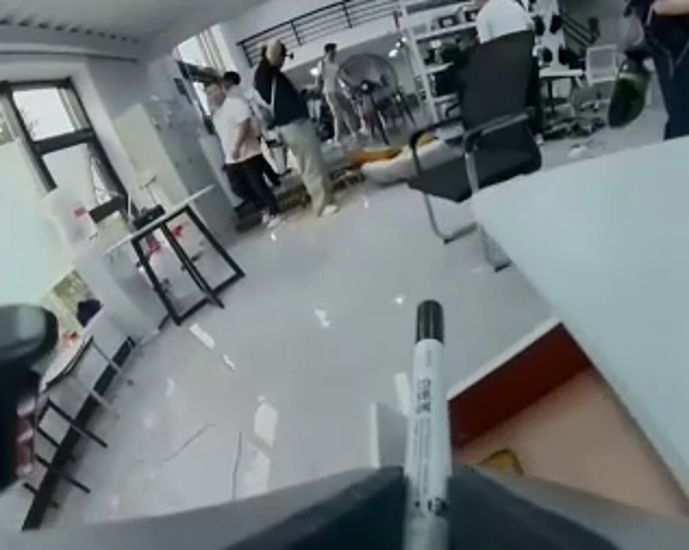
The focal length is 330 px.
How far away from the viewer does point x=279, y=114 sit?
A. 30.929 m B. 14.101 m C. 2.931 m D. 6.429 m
C.
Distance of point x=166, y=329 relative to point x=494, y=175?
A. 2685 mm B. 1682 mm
A.
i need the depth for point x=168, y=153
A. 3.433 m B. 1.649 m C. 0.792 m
A.
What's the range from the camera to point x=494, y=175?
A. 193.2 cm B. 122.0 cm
B.
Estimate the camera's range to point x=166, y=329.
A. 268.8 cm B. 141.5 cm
A.
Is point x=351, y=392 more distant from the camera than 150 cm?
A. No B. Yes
A.
